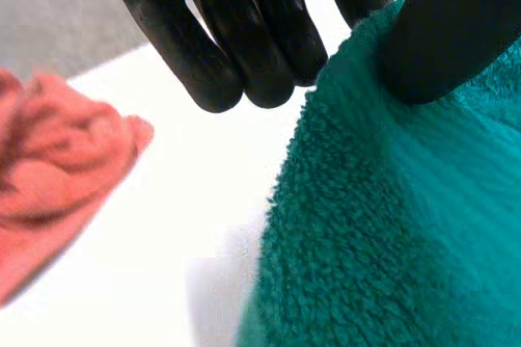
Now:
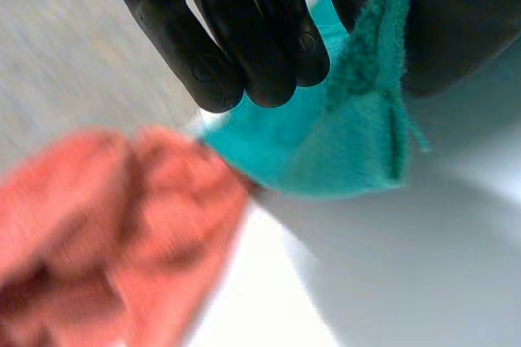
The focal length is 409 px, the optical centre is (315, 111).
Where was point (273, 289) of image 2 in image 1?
[109, 271]
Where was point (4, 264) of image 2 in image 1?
out of view
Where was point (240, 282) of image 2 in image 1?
[84, 255]
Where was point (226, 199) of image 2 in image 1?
[98, 176]
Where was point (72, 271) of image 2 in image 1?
out of view
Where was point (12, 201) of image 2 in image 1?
out of view
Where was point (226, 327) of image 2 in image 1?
[59, 291]
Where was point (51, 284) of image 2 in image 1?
out of view
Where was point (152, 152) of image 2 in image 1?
[41, 112]
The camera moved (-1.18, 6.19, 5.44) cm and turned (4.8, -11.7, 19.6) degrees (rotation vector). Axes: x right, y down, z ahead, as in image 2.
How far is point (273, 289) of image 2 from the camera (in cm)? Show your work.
In image 1: (109, 271)
Lens distortion: small
Without the rotation = (109, 271) rotated by (-4.8, 11.7, -19.6) degrees = (265, 345)
Shift in y = 345 − 289 = 56 px
Pixels from centre = 345 − 111 = 234 px
Depth = (focal length × move down − pixels from centre × move ahead) / shift = (409 × 6.19 − 234 × 5.44) / 56 = (2531.71 − 1272.96) / 56 = 1258.75 / 56 = 22.5 cm
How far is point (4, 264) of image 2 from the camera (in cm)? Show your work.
In image 1: out of view, so can't triangulate
Estimated depth ≈ 24.8 cm
